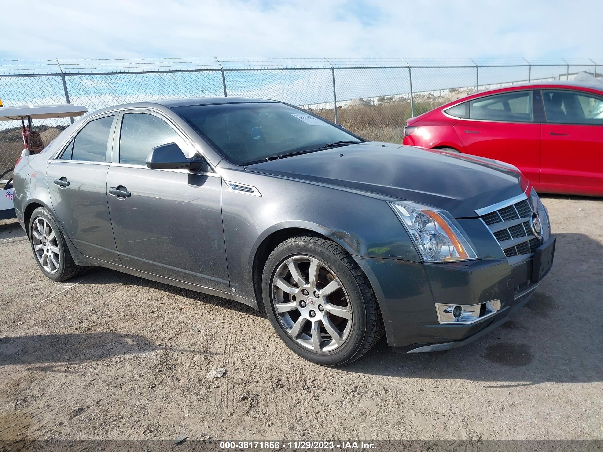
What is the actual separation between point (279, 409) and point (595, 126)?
532 centimetres

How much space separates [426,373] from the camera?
9.46ft

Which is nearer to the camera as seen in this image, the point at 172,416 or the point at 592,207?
the point at 172,416

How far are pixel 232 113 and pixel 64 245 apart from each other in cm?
214

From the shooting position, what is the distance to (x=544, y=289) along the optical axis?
12.5 ft

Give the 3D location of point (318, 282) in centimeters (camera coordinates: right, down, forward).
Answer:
(10, 34, 296)

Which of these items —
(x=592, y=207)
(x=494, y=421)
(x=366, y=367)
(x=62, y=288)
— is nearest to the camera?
(x=494, y=421)

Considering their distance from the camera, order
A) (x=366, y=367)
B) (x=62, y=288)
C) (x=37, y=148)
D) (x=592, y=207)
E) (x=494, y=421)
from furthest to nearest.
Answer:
(x=37, y=148)
(x=592, y=207)
(x=62, y=288)
(x=366, y=367)
(x=494, y=421)

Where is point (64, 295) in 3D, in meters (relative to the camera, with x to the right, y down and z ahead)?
(-2.20, 0.65, 4.57)

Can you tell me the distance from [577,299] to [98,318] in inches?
146

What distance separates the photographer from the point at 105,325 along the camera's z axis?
3838 millimetres

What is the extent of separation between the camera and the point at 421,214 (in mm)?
2631

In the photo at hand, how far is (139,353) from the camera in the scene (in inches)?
131

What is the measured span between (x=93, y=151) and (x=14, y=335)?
1640 millimetres

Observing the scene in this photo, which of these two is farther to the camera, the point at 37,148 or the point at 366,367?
the point at 37,148

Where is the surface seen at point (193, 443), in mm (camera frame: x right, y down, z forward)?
(-527, 1064, 2400)

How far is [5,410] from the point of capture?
2785 mm

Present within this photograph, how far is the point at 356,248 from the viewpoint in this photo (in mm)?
2686

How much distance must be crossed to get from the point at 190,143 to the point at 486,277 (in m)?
2.18

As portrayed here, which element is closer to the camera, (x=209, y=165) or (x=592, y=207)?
(x=209, y=165)

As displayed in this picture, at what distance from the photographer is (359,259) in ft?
8.78

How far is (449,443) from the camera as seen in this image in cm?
228

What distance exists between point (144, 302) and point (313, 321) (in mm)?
1896
